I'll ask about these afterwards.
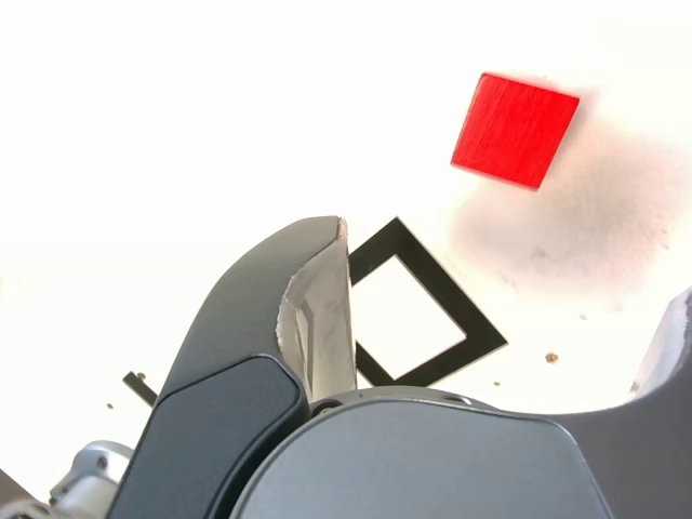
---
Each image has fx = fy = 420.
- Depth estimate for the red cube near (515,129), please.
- about 17.8 centimetres
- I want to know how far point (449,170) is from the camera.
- about 22.9 centimetres
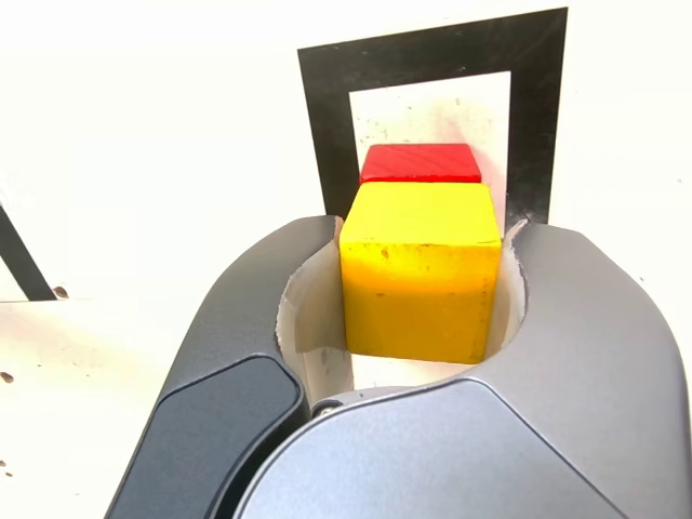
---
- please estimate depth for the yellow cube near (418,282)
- about 10.4 centimetres
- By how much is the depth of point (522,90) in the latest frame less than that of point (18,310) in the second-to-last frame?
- 21.3 centimetres
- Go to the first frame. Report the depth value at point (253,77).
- about 23.6 centimetres
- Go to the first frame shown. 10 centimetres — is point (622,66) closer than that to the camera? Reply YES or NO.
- NO
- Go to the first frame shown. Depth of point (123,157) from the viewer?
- about 27.9 centimetres
